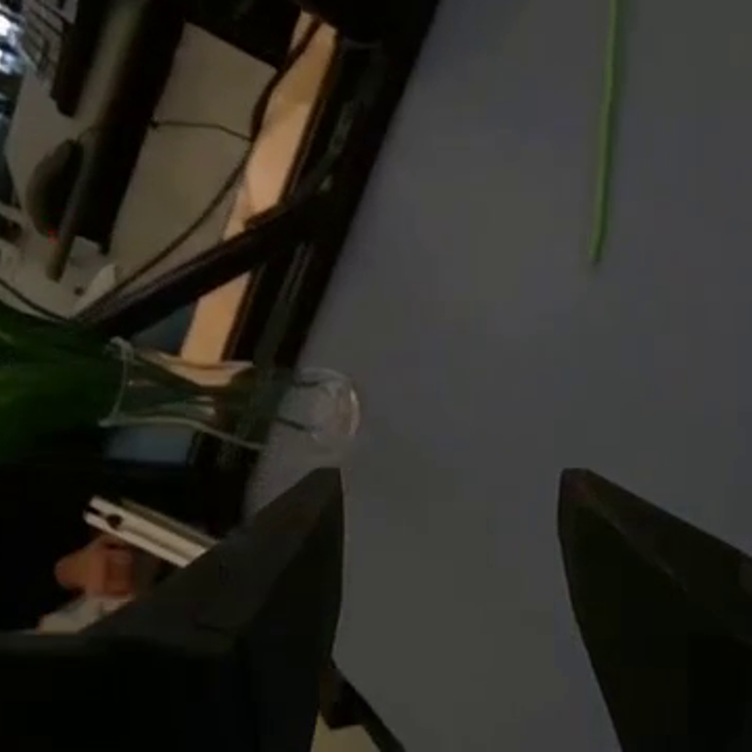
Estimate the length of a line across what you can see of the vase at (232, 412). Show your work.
Physical size ≈ 4.8 cm
Edges: (228, 443), (239, 363)
Size in the image = √((239 - 228)² + (443 - 363)²) = 81 px
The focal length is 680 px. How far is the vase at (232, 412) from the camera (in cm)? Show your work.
Distance from the camera = focal length · physical size / size in the image = 680 · 4.8 / 81 = 40.3 cm
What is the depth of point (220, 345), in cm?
53.7
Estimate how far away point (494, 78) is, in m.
0.374
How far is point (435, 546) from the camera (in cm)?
35.2
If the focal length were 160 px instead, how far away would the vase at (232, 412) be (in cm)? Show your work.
Distance from the camera = focal length · physical size / size in the image = 160 · 4.8 / 81 = 9.5 cm
